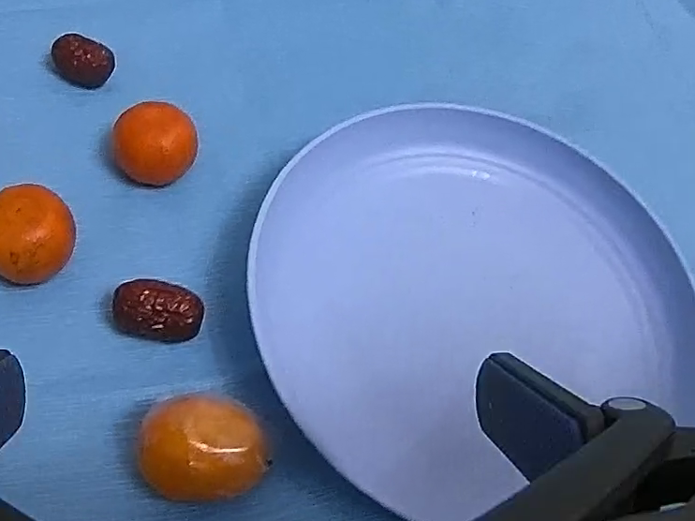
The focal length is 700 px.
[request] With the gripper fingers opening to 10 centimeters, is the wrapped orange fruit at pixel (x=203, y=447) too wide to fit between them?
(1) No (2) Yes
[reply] 1
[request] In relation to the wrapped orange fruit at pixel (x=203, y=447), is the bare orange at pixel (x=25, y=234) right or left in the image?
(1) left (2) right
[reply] 1
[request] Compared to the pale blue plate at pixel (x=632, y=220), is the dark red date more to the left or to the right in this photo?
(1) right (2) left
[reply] 2
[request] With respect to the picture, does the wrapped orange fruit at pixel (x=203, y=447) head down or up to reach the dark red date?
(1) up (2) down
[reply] 1
